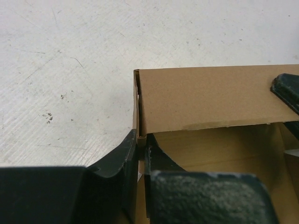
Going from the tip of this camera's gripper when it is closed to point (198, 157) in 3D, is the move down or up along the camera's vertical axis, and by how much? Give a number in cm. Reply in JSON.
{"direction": "down", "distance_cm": 3.1}

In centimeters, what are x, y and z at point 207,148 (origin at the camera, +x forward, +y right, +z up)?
(20.3, 6.6, -3.8)

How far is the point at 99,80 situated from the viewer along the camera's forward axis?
212mm

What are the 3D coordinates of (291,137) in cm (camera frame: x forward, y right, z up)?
(20.8, 16.3, -2.7)

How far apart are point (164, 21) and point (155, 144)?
8.34 inches

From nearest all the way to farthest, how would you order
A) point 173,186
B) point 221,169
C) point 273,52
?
1. point 173,186
2. point 221,169
3. point 273,52

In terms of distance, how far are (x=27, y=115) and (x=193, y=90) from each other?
0.167 meters

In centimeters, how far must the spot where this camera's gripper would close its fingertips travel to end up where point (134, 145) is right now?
4.1

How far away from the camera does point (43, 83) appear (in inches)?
7.85

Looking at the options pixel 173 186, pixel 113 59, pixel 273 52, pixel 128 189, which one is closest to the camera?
pixel 173 186

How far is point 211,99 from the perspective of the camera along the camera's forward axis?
0.118 meters

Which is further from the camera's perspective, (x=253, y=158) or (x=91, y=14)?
(x=91, y=14)

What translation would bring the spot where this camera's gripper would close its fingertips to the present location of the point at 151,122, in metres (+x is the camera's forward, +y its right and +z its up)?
(-0.041, 0.007, 0.012)

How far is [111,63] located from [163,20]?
0.104 meters

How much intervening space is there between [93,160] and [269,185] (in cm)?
18.6

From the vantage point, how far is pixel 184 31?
0.260 meters

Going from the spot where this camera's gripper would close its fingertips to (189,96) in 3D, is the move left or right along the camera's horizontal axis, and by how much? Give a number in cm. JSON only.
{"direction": "right", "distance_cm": 3.1}

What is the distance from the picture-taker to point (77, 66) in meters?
0.213

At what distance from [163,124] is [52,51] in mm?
179

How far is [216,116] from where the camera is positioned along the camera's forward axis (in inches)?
4.38

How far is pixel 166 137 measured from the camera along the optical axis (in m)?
0.200

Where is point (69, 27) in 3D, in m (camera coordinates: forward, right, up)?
(0.227, -0.099, 0.108)

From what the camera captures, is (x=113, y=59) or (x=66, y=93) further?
(x=113, y=59)

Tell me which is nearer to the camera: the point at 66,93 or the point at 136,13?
the point at 66,93

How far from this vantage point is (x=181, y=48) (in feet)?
0.817

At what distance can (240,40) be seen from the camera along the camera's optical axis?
0.903 feet

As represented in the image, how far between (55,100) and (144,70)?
119 millimetres
